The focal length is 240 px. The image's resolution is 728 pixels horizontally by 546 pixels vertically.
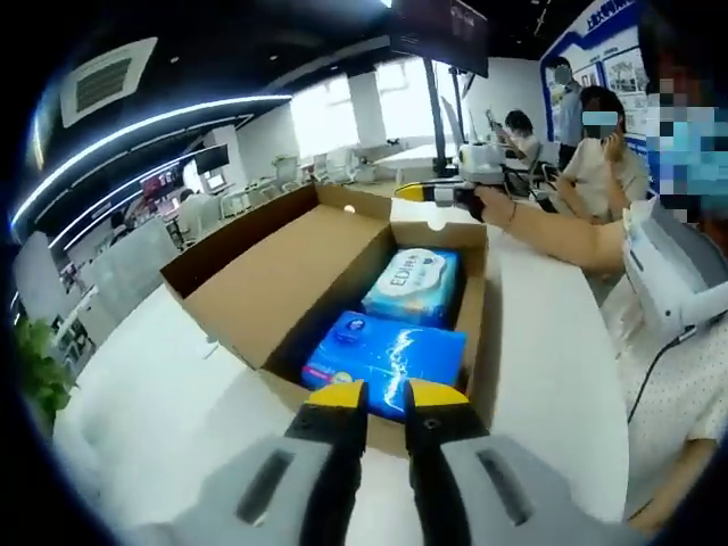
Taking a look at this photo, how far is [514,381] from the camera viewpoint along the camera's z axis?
0.686 ft

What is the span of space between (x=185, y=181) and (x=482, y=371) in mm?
4415

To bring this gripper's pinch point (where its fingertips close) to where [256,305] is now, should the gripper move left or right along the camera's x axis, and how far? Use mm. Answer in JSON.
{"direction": "left", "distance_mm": 122}

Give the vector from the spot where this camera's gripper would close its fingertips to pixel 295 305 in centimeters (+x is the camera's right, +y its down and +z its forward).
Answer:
(-8.1, -2.2, 9.8)

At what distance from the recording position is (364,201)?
37.7cm

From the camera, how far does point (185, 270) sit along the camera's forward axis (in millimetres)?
205

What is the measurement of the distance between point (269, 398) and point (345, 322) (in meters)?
0.13

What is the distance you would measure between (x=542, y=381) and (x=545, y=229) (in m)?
0.27

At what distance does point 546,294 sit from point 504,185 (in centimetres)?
19.8

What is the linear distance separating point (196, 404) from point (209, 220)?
2.53 metres

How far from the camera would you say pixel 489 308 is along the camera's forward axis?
308 millimetres

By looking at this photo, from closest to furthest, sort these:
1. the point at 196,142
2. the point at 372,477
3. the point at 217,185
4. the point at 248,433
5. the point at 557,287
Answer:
the point at 372,477
the point at 248,433
the point at 557,287
the point at 217,185
the point at 196,142

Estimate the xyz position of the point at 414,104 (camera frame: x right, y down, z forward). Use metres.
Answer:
(0.563, -2.866, 3.181)

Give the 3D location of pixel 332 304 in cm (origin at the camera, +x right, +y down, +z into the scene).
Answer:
(-5.2, 3.0, 25.2)

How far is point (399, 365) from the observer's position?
0.19m

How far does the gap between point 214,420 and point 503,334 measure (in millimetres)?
380

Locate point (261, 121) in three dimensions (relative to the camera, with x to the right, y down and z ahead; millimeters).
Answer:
(-2611, -3389, 3898)

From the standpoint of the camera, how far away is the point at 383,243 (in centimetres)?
35.8

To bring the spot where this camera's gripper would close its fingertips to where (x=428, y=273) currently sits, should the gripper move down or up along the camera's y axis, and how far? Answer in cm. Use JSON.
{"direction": "up", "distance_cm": 5.4}

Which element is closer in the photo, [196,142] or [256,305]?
[256,305]

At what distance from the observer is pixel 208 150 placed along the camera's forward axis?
2278mm

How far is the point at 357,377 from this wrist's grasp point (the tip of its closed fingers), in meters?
0.07

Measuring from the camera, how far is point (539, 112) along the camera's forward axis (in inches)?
96.06

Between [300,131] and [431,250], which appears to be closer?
[431,250]

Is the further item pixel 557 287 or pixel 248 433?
pixel 557 287

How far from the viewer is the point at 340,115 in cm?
367.9

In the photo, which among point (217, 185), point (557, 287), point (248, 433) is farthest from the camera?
point (217, 185)
